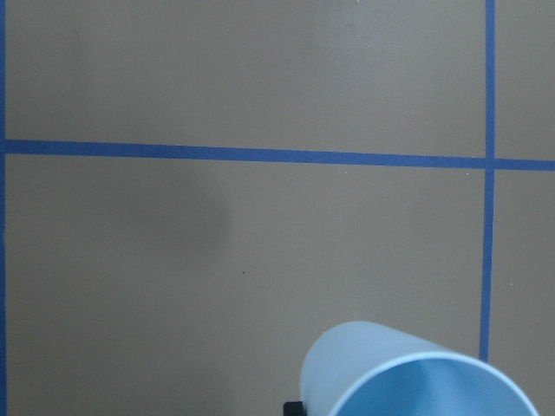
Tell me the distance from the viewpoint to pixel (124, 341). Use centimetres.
approx. 30.6 centimetres
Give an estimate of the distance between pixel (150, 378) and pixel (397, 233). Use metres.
approx. 0.235 metres
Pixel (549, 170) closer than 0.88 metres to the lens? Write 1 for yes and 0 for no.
1
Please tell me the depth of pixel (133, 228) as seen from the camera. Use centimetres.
approx. 30.4 centimetres
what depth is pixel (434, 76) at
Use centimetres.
approx. 35.5 centimetres
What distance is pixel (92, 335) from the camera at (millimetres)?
approx. 301 millimetres
